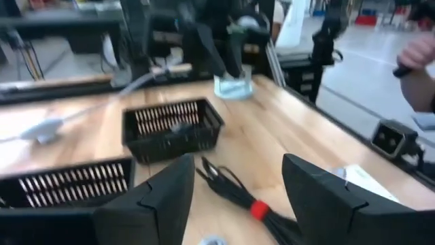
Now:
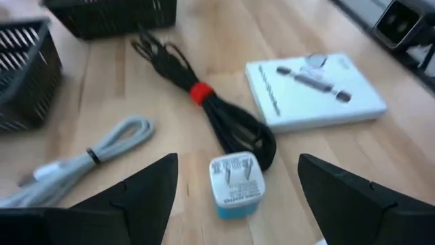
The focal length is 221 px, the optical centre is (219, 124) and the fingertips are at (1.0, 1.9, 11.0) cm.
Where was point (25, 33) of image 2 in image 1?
[113, 168]
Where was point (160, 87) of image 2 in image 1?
[219, 205]
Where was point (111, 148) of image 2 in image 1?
out of view
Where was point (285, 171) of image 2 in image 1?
out of view
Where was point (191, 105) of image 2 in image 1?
[251, 221]
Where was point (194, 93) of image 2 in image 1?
[254, 211]
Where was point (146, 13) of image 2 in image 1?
[191, 142]
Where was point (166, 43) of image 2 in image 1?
[219, 166]
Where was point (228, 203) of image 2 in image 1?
out of view
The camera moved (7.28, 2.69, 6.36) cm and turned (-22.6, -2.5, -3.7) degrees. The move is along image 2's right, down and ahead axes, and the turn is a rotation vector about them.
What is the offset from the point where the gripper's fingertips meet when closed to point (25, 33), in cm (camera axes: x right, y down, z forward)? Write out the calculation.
Same point in image 1: (113, 168)
Lens distortion: small
Corrected for the turn = (113, 168) rotated by (22.6, 2.5, 3.7) degrees = (124, 73)
Parallax in x = 124 - 25 = 99 px
Pixels from centre = 124 - 219 = -95 px
Depth = (focal length * move right - pixels from centre * move ahead) / parallax = (221 * 7.28 - (-95) * 6.36) / 99 = (1608.88 - (-604.2)) / 99 = 2213.08 / 99 = 22.4 cm
Right of the camera: about -20.0 cm
Down from the camera: about -9.4 cm
Offset = (right, down, depth) - fingertips = (-20.0, -9.4, 22.4) - (1.0, 1.9, 11.0) = (-21.0, -11.3, 11.4) cm
Would closing now pinch that exact spot? no
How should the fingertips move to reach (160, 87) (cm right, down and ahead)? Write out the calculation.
Same point in image 1: (219, 205)
Lens distortion: small
Corrected for the turn = (219, 205) rotated by (22.6, 2.5, 3.7) degrees = (226, 115)
Parallax in x = 226 - 160 = 66 px
Pixels from centre = 226 - 219 = 7 px
Depth = (focal length * move right - pixels from centre * move ahead) / parallax = (221 * 7.28 - 7 * 6.36) / 66 = (1608.88 - 44.52) / 66 = 1564.36 / 66 = 23.7 cm
Right of the camera = (x - centre x) * depth / focal length = (160 - 219) * 23.7 / 221 = -6.3 cm
Down from the camera = (y - centre y) * depth / focal length = (87 - 124) * 23.7 / 221 = -4.0 cm
Offset = (right, down, depth) - fingertips = (-6.3, -4.0, 23.7) - (1.0, 1.9, 11.0) = (-7.3, -5.9, 12.7) cm
Would closing now pinch that exact spot? no
